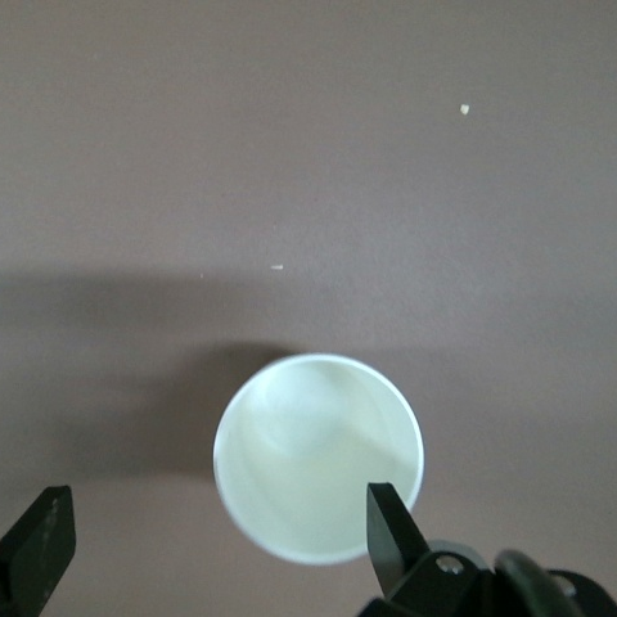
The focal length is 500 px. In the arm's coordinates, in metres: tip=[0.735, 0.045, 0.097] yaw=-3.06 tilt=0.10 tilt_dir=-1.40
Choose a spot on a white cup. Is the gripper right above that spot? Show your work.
White cup: pixel (319, 427)
Going straight down, the gripper lands at: (225, 458)
Offset right in the picture: about 0.045 m
Offset up in the picture: about -0.003 m
Picture right, in the arm's axes = (cos(yaw), sin(yaw)) = (cos(-3.06), sin(-3.06)) = (-0.997, -0.082)
Picture up, in the arm's axes = (-sin(yaw), cos(yaw)) = (0.082, -0.997)
Move = offset right * picture right + offset up * picture up = 0.045 * (-0.997, -0.082) + (-0.003) * (0.082, -0.997) = (-0.045, -0.001) m
Goal = tip + move = (0.735, 0.045) + (-0.045, -0.001) = (0.690, 0.044) m
Distance to move = sqrt((-0.045)^2 + (-0.001)^2) = 0.045 m
Lined up (within 0.02 m)? 0.045 >= 0.02, so no
